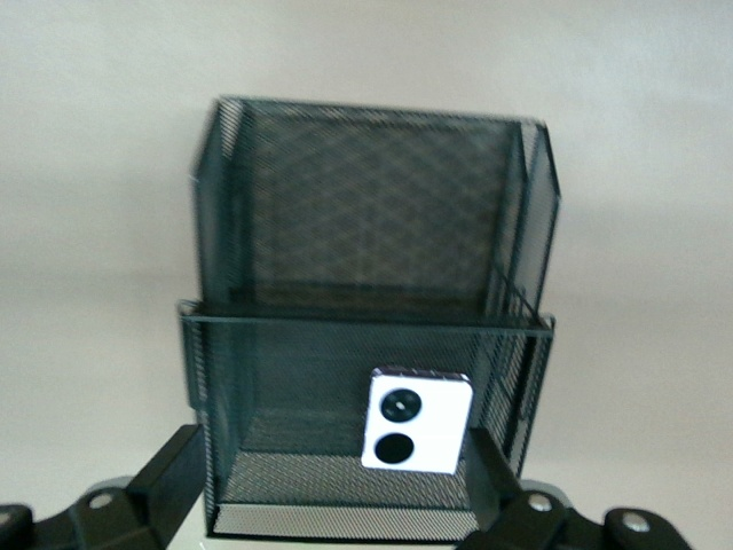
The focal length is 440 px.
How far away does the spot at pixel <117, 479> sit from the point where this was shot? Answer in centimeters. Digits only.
52
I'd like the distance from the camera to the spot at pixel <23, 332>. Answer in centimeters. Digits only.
46
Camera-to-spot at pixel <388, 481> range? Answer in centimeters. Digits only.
40
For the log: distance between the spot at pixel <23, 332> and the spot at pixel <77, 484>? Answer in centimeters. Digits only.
20
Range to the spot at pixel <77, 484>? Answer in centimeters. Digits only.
53
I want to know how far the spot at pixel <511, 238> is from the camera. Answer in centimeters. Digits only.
38
